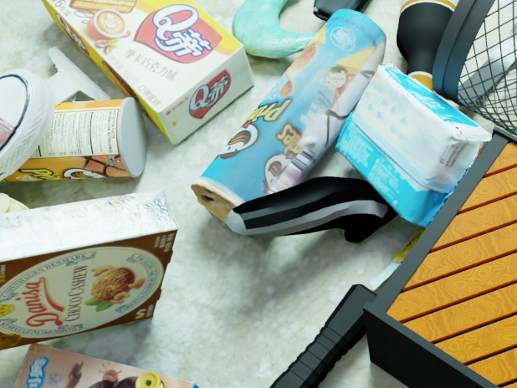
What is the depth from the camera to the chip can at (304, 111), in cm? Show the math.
Edges: (349, 9), (349, 241)
Actual size across the line of sight ≈ 21.6 cm
Size in the image = 241 − 9 = 232 px
Focal length ≈ 770 px
Distance = focal length × actual size ÷ size in the image = 770 × 21.6 ÷ 232 = 71.7 cm
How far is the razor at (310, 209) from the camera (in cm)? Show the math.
Edges: (234, 207), (394, 217)
Actual size across the line of sight ≈ 13.7 cm
Size in the image = √((394 − 234)² + (217 − 207)²) = 160 px
Distance = focal length × actual size ÷ size in the image = 770 × 13.7 ÷ 160 = 65.9 cm
